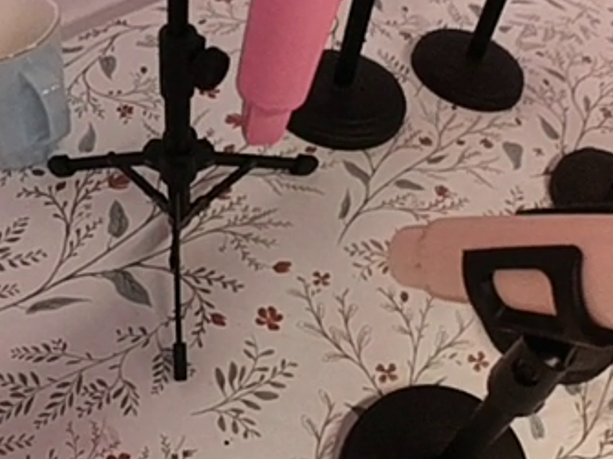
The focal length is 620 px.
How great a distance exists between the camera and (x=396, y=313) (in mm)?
396

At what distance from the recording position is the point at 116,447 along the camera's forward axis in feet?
1.046

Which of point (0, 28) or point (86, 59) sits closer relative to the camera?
point (0, 28)

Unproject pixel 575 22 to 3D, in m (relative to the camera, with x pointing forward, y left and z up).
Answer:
(0.675, -0.319, 0.252)

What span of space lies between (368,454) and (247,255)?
15.3 centimetres

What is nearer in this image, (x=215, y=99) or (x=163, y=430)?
(x=163, y=430)

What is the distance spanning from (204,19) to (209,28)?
16 mm

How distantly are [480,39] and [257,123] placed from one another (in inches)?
13.14

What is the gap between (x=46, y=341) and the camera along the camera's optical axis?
351 millimetres

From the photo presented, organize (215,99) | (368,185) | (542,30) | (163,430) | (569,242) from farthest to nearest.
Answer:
(542,30), (215,99), (368,185), (163,430), (569,242)

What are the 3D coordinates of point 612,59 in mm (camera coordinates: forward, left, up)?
(639, -346, 200)

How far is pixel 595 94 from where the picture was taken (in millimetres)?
588

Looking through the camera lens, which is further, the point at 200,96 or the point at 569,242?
the point at 200,96

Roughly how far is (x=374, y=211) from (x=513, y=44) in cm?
30.1

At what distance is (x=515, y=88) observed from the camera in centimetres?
55.0

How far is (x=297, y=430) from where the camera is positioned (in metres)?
0.340

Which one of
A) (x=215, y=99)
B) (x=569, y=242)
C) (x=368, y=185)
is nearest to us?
(x=569, y=242)

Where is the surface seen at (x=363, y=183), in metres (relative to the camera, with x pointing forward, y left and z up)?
(0.460, -0.042, 0.034)

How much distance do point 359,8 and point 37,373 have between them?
0.322 metres

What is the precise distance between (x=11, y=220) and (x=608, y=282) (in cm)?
37.6

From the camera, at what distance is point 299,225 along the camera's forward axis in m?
0.428

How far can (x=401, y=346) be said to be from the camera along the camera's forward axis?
38.2 centimetres

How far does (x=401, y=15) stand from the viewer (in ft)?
2.007
